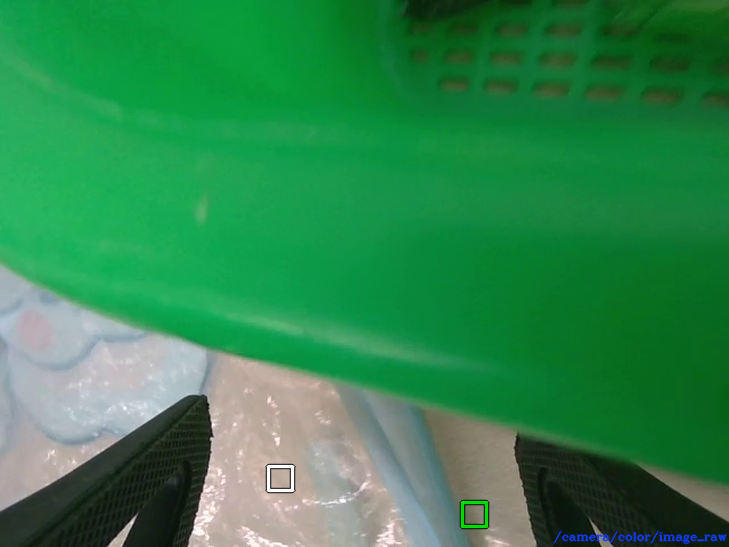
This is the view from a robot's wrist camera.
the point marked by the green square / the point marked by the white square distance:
2.3 inches
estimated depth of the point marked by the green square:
4.7 inches
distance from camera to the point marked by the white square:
5.4 inches
